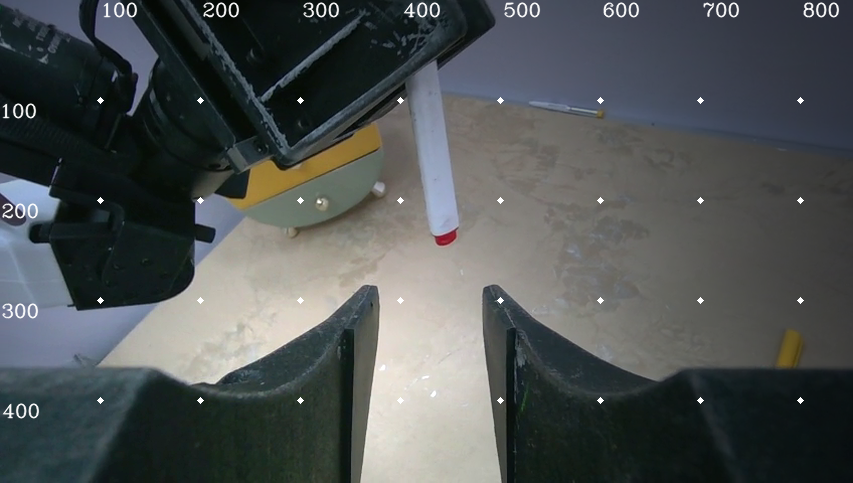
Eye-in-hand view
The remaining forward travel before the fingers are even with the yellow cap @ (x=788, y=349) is 3.5 inches.
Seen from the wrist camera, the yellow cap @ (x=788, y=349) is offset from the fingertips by 12.6 inches to the right.
